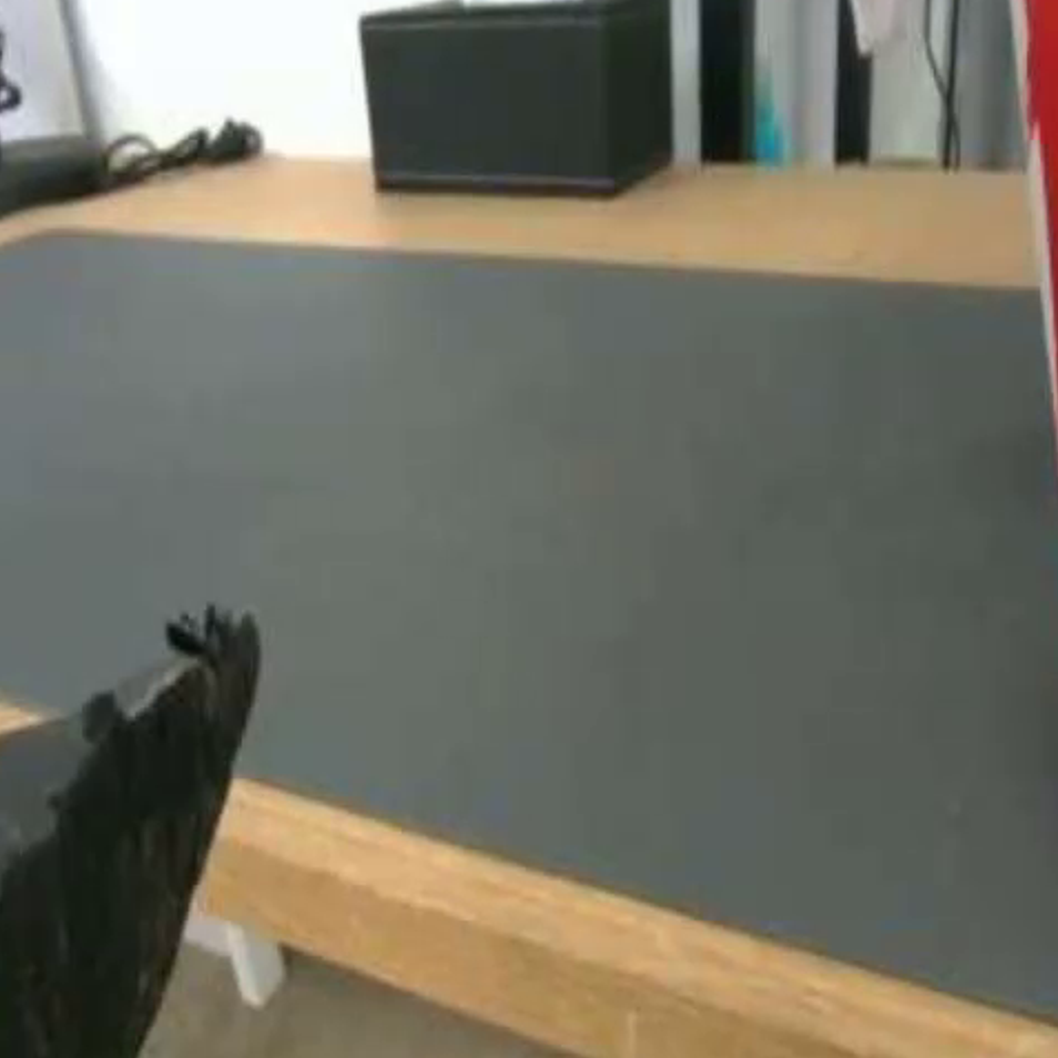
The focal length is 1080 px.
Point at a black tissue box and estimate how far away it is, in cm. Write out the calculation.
Location: (544, 96)
Endpoints: (369, 106), (671, 90)
Size in pixels = √((671 − 369)² + (106 − 90)²) = 302 px
Real size ≈ 22.6 cm
Distance = focal length × real size / size in pixels = 1080 × 22.6 / 302 = 80.8 cm
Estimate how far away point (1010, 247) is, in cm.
60.5
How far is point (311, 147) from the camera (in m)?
1.00
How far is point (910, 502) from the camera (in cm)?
38.8
